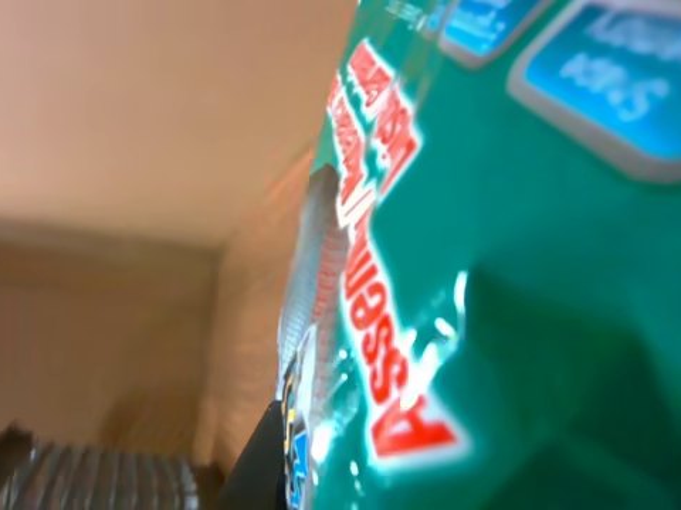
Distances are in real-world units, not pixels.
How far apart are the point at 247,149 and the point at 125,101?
4.77 inches

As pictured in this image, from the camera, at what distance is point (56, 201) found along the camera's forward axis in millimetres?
654

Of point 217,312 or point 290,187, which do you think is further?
point 217,312

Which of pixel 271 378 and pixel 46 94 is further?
pixel 271 378

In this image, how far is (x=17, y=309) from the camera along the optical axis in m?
0.77

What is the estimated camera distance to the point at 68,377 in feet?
2.58

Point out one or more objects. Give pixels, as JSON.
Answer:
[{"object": "green packet", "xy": [565, 285]}]

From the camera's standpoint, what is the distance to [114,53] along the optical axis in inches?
12.19

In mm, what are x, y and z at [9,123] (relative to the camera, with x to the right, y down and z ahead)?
(-321, -127, 418)

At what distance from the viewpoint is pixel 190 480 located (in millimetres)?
543

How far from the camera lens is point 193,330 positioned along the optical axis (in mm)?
887

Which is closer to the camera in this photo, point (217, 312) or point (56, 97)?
point (56, 97)

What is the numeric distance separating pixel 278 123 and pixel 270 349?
0.24m

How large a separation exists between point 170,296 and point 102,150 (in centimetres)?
45.7

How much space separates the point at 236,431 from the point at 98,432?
15.00 inches

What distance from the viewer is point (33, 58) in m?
0.32

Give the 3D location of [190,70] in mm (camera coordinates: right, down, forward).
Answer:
(-110, -135, 327)

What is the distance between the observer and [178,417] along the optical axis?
843 millimetres
